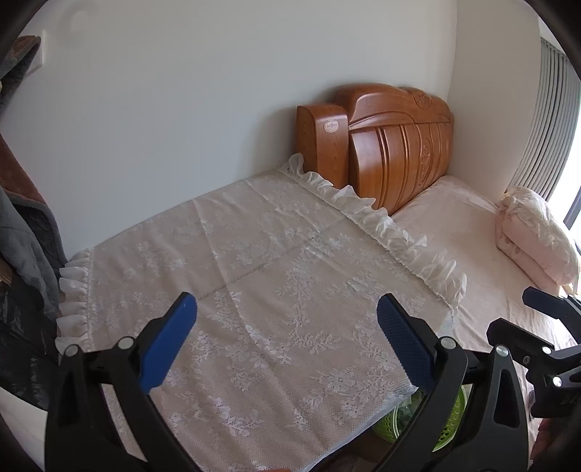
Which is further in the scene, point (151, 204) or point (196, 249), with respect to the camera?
point (151, 204)

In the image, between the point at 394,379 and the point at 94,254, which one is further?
the point at 94,254

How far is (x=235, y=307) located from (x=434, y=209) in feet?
3.884

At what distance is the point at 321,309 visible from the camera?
1.084 ft

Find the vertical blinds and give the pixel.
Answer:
(548, 119)

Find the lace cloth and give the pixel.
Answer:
(261, 290)

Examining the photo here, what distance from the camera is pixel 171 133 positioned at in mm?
423

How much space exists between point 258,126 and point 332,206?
29.0cm

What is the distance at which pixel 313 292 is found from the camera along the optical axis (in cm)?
35.4

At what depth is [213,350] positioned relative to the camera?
0.904 ft

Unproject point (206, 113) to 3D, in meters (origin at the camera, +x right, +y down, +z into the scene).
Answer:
(-0.190, -0.291, 0.445)

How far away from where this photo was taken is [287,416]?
0.212m

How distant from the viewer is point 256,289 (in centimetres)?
35.4

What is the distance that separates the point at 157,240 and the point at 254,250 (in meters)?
0.223

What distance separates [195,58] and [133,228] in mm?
431

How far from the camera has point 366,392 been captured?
23.2 centimetres

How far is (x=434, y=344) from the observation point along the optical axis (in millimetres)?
63

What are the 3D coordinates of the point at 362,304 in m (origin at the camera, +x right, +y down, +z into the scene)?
(0.122, 0.109, 0.335)
